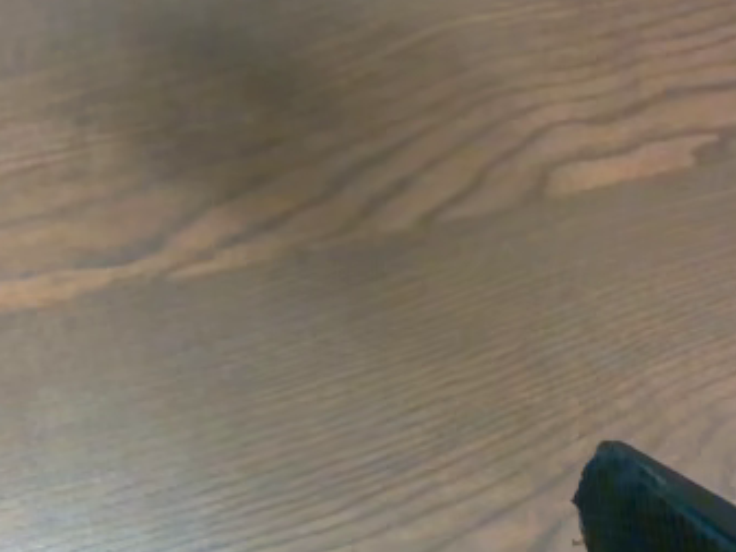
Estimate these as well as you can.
1. Say the depth of the point at (x=453, y=387). Report lengths in inches.
Around 15.5 inches.
2. Say the depth of the point at (x=177, y=20). Report lengths in inches.
Around 15.7 inches.
3. Say the depth of the point at (x=7, y=149). Report lengths in inches.
Around 14.1 inches.
4. Say the depth of the point at (x=298, y=138). Report lengths in inches.
Around 15.8 inches.
5. Say the depth of the point at (x=450, y=498). Report lengths in inches.
Around 14.9 inches.
6. Say the depth of the point at (x=254, y=489). Report lengths in inches.
Around 14.0 inches.
7. What distance is the point at (x=523, y=173) from the camera at? Report lengths in inches.
That's 17.0 inches.
